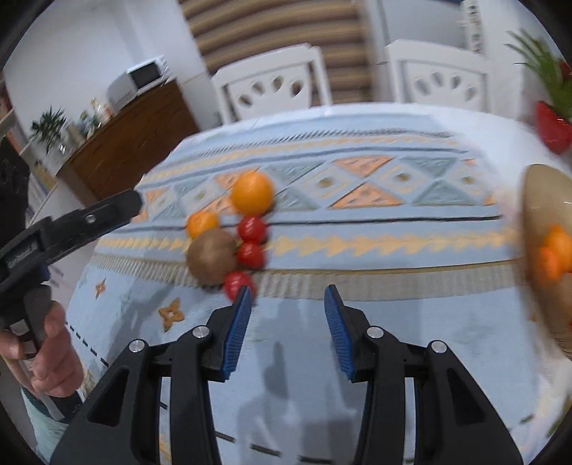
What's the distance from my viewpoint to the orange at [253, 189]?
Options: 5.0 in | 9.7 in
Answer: 9.7 in
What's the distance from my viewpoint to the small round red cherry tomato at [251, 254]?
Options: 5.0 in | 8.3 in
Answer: 8.3 in
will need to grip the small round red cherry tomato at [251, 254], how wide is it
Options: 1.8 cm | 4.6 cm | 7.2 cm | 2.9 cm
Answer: 2.9 cm
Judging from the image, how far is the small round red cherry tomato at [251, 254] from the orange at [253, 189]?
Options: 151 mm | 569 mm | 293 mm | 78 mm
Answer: 78 mm
